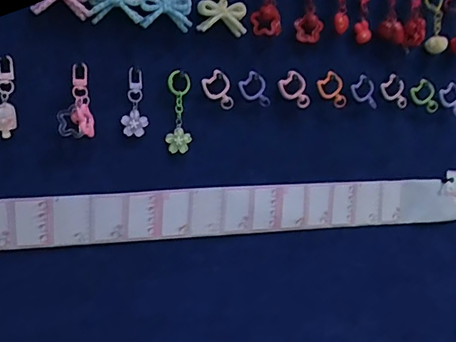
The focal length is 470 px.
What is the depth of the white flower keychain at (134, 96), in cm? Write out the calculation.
Opposite edges: (130, 68), (140, 137)
True span ≈ 6.5 cm
Span in pixels = √((140 - 130)² + (137 - 68)²) = 70 px
Depth = focal length × true span / span in pixels = 470 × 6.5 / 70 = 43.6 cm
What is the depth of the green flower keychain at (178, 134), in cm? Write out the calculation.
Opposite edges: (178, 69), (178, 153)
True span ≈ 8.0 cm
Span in pixels = 153 - 69 = 84 px
Depth = focal length × true span / span in pixels = 470 × 8.0 / 84 = 44.8 cm
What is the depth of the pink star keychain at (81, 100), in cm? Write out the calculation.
Opposite edges: (73, 65), (81, 137)
True span ≈ 6.3 cm
Span in pixels = √((81 - 73)² + (137 - 65)²) = 72 px
Depth = focal length × true span / span in pixels = 470 × 6.3 / 72 = 41.1 cm
